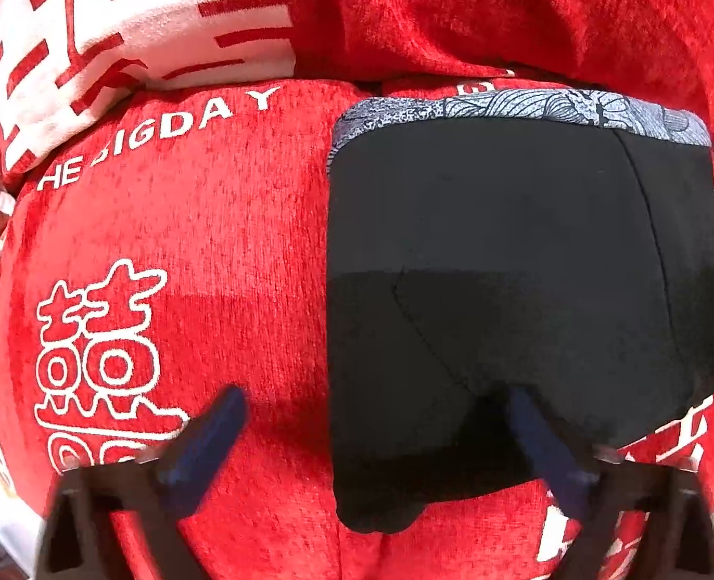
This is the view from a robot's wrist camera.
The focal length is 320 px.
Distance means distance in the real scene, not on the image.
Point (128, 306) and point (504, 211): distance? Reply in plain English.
roughly 9.2 inches
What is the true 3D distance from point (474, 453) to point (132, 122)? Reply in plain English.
About 13.7 inches, straight-line.
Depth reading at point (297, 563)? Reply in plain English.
Its depth is about 6.3 inches.
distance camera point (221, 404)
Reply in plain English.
I'd estimate 3.8 inches.
